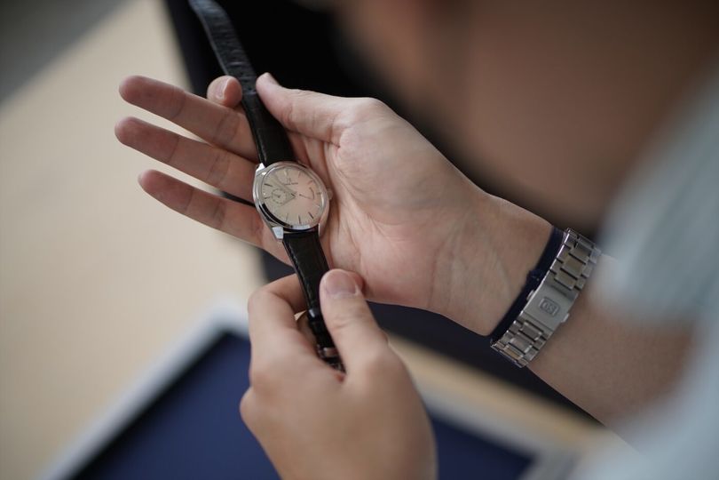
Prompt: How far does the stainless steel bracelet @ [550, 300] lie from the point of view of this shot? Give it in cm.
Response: Approx. 43.6 centimeters

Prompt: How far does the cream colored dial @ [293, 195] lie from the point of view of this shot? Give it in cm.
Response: Approx. 46.9 centimeters

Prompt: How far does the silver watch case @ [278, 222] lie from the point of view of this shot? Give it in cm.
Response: Approx. 46.3 centimeters

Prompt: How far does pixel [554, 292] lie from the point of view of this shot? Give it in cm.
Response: Approx. 43.7 centimeters

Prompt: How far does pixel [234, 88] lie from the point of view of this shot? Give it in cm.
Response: Approx. 48.4 centimeters

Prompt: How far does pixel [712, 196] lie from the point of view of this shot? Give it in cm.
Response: Approx. 30.8 centimeters

